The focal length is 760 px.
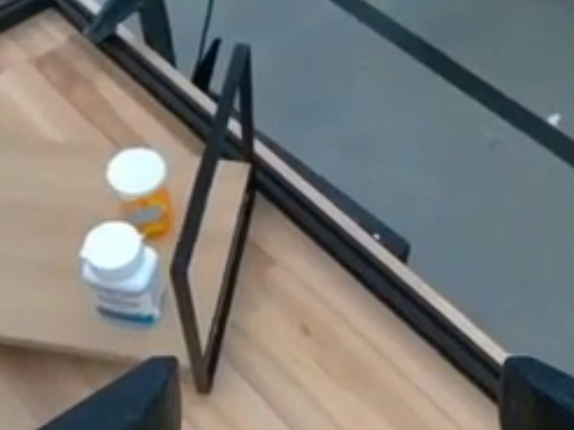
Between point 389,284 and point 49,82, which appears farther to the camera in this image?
point 49,82

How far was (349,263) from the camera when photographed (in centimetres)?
64.9

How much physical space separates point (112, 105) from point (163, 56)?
13.8 centimetres

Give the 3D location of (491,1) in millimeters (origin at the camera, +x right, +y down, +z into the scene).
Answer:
(586, -611, 2206)

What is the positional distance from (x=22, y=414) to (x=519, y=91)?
66.95 inches

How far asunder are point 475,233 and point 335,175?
355mm

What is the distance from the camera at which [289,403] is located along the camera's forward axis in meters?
0.582

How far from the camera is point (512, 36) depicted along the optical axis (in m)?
2.119

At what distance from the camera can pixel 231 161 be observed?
714mm

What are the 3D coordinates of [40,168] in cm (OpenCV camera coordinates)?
(-21.7, -4.0, 66.4)

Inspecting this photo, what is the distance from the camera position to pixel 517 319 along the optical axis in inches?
62.78

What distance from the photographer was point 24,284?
0.594 meters

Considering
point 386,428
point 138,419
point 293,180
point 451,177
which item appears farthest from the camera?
point 451,177

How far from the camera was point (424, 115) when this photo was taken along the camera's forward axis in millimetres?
1945

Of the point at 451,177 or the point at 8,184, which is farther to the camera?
the point at 451,177

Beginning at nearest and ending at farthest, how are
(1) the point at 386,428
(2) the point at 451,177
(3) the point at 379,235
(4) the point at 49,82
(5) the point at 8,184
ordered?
(1) the point at 386,428
(5) the point at 8,184
(4) the point at 49,82
(3) the point at 379,235
(2) the point at 451,177

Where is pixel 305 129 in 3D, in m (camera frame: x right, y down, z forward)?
(0.046, -0.214, 1.922)

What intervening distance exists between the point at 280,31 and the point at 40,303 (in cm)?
166.9

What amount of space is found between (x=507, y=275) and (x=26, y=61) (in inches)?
46.38

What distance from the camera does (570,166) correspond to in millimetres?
1842

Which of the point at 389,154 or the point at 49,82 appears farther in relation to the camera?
the point at 389,154

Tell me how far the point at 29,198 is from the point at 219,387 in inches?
9.10

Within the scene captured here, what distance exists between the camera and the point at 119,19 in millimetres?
808
